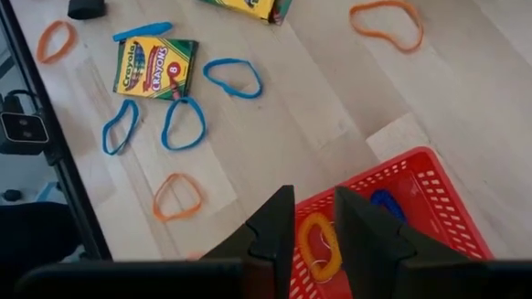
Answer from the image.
Prompt: What's the left-right and up-down distance between where the gripper is pointing and the red tray at pixel x=403, y=203? A rough figure will do. Spell it out.
Response: Right: ninety millimetres, down: eighty-one millimetres.

Prompt: After a 180 millimetres push forward along its pointing axis, is the end effector still shy of the red tray at pixel x=403, y=203? Yes or no?
Response: No.

